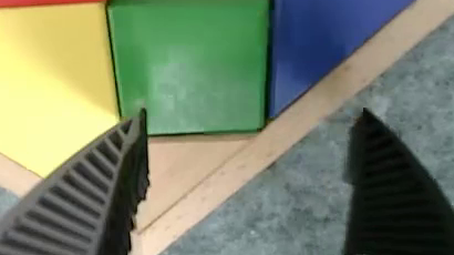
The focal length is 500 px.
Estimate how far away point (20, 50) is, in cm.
11.6
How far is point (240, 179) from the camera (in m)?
0.14
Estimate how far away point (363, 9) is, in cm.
11.7
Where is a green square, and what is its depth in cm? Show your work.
Position in the image: (189, 51)
Edges: (114, 65), (266, 61)
Apparent size = sqrt((266 - 114)^2 + (65 - 61)^2) = 152 px
Physical size ≈ 3.6 cm
Distance = focal length * physical size / apparent size = 500 * 3.6 / 152 = 11.8 cm
